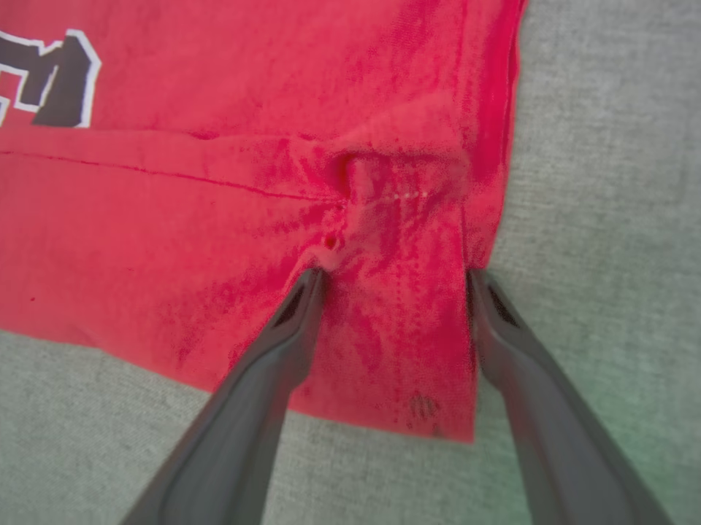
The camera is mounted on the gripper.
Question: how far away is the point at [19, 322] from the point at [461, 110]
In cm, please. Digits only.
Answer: 17.5

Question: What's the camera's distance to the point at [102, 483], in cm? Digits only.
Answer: 13.0

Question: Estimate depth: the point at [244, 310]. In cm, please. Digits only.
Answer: 11.0

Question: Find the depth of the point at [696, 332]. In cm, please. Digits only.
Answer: 7.4

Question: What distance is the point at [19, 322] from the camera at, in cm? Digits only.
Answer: 14.3

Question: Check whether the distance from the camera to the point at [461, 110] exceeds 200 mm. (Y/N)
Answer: N

